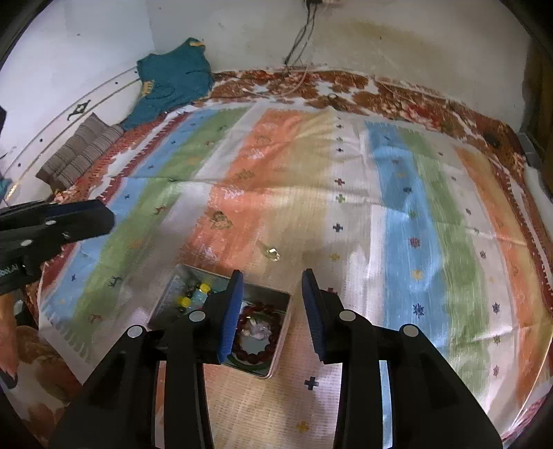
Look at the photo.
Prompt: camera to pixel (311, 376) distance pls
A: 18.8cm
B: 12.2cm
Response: A: 18.8cm

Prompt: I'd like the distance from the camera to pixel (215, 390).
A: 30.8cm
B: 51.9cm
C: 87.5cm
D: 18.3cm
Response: D: 18.3cm

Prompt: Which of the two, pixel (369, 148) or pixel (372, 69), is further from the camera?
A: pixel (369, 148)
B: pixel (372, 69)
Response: B: pixel (372, 69)

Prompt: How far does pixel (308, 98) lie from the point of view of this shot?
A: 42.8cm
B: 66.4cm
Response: B: 66.4cm

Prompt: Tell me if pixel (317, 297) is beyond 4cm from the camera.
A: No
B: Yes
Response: B: Yes

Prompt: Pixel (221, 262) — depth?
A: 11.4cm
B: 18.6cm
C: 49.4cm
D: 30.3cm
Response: D: 30.3cm

